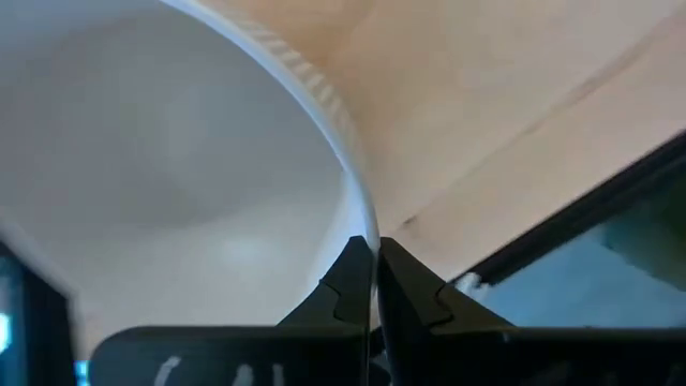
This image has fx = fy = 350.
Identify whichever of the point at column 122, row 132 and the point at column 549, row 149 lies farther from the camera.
the point at column 549, row 149
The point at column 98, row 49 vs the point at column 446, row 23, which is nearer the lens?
Pretty sure it's the point at column 98, row 49.
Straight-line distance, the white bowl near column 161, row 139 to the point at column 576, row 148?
The distance is about 22.0cm.
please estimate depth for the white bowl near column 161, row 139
The white bowl near column 161, row 139 sits about 15.4cm away.
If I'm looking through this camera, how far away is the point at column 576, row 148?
Approximately 19.8cm.
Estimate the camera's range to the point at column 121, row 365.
Roughly 3.5cm from the viewpoint.
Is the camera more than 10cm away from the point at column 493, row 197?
yes
